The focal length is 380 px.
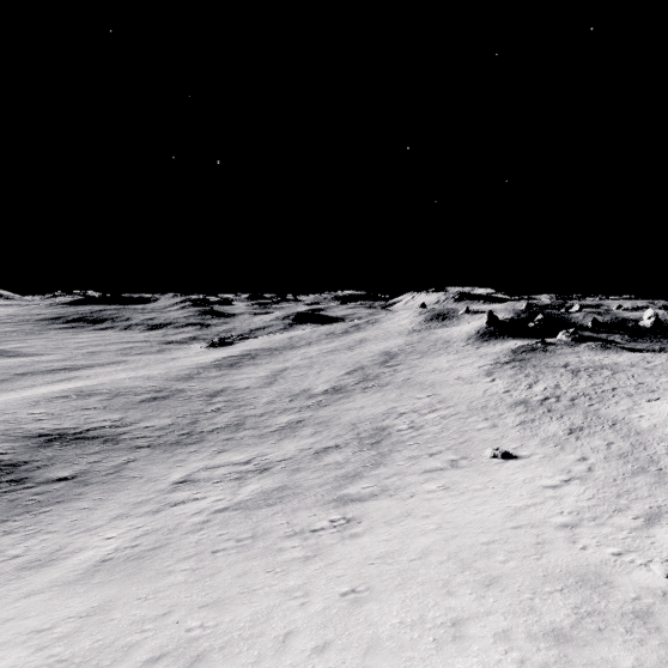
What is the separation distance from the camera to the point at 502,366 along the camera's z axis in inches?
1986

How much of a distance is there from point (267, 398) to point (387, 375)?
1668 centimetres

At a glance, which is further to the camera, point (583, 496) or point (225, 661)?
point (583, 496)

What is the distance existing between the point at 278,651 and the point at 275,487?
14.3 m

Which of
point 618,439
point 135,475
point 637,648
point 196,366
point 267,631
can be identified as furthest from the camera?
point 196,366

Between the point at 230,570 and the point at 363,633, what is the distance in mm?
6191

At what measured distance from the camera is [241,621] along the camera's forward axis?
1054cm

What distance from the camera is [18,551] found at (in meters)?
17.2

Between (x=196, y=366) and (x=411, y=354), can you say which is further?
(x=196, y=366)

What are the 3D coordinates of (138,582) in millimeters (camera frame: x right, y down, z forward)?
(-7037, 8956, 13513)

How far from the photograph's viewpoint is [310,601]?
11.2 metres

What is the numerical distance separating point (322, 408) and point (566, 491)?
2625cm

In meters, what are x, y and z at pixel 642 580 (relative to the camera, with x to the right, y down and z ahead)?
(8.27, 6.66, 10.64)

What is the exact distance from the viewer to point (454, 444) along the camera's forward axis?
27.7 meters

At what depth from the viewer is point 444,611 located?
32.7ft

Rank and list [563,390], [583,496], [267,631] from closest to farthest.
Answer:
[267,631] → [583,496] → [563,390]

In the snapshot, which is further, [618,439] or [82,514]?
[618,439]

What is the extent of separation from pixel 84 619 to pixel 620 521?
18.5 metres

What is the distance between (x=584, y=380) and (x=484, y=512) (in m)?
29.7

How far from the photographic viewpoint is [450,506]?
1761 cm

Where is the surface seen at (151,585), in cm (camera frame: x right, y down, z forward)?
(-637, 882, 1314)

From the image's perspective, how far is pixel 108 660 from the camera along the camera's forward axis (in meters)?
9.50

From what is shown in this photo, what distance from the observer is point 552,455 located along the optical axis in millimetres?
23107
